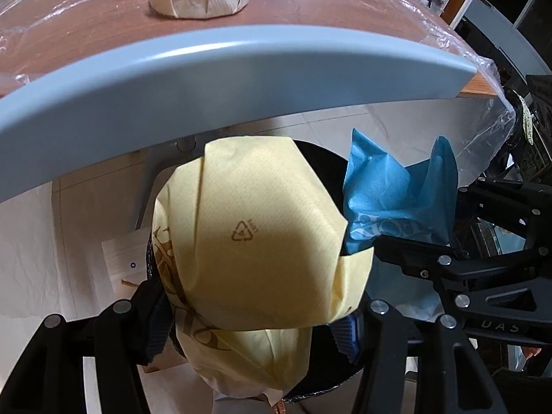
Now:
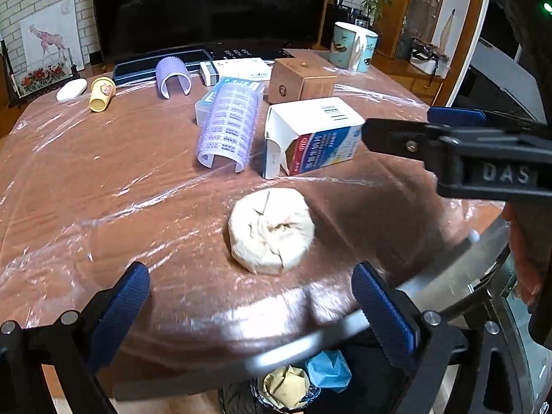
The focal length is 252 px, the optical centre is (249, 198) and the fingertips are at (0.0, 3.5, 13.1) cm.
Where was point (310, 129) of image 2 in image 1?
out of view
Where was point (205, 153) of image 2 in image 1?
out of view
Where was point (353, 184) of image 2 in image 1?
out of view
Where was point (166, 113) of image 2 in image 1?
out of view
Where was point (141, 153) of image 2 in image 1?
out of view
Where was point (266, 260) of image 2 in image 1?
out of view
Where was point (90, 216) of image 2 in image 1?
[20, 27]
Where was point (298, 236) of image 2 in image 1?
out of view
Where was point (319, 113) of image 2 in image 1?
out of view
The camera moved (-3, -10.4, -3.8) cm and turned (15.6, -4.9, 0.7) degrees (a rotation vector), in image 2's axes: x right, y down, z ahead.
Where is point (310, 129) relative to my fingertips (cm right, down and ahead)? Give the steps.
In image 1: out of view, so can't triangulate
Depth ~ 18.1 cm
Right of the camera ~ 4.6 cm
Down from the camera ~ -5.2 cm
Offset = (right, down, depth) - fingertips = (4.6, -5.2, 18.1) - (0.0, 3.5, 13.1) = (4.6, -8.7, 5.0) cm
Would closing now pinch that exact spot? no
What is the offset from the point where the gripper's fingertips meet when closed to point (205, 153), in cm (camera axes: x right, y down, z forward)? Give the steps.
In image 1: out of view, so can't triangulate
Depth ~ 18.4 cm
Right of the camera = (x - centre x) * depth / focal length = (205 - 249) * 18.4 / 252 = -3.2 cm
Down from the camera = (y - centre y) * depth / focal length = (153 - 198) * 18.4 / 252 = -3.3 cm
Offset = (right, down, depth) - fingertips = (-3.2, -3.3, 18.4) - (0.0, 3.5, 13.1) = (-3.2, -6.8, 5.3) cm
Would closing now pinch that exact spot? no
